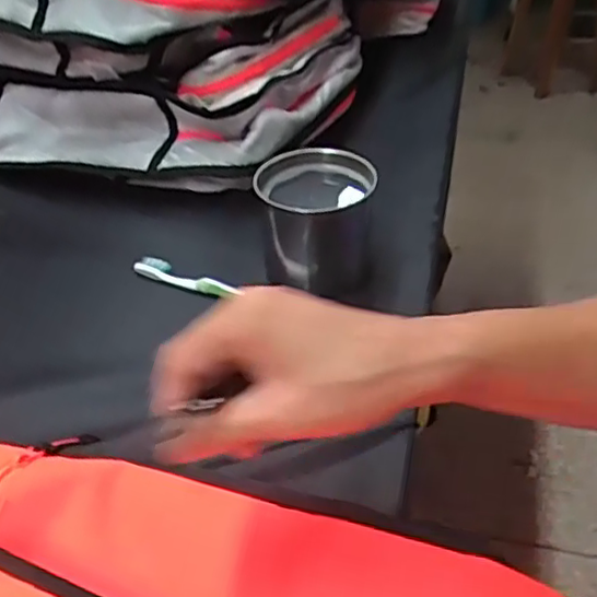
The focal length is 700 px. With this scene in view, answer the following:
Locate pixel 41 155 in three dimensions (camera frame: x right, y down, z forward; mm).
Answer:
(-281, -156, 763)

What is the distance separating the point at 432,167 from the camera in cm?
90.0

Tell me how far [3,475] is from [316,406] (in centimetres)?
22.0

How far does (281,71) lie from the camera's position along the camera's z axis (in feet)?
2.379

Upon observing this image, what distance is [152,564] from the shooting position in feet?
1.241

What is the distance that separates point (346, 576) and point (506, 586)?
0.089m

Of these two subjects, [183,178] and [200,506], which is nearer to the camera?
[200,506]

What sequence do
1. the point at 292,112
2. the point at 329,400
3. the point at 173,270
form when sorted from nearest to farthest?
the point at 329,400 → the point at 173,270 → the point at 292,112

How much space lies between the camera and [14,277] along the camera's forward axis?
673 millimetres

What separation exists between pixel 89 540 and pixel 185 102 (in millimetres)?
461

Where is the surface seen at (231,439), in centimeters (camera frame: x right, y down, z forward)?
(-3.0, 6.3, 31.1)

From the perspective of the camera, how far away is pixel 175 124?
727mm

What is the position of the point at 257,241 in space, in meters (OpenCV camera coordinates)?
(-0.039, -0.054, 0.660)

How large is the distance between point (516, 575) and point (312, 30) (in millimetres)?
638

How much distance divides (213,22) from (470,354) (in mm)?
564

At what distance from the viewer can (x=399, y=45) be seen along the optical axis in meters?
1.141

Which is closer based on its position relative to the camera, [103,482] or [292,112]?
[103,482]

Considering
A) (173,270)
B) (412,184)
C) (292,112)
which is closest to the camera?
(173,270)

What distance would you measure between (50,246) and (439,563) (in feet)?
1.566

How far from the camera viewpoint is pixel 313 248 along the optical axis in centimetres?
59.4

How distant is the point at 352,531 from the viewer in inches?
15.69

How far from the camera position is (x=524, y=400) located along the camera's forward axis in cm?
34.4

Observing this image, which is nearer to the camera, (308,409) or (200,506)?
(308,409)
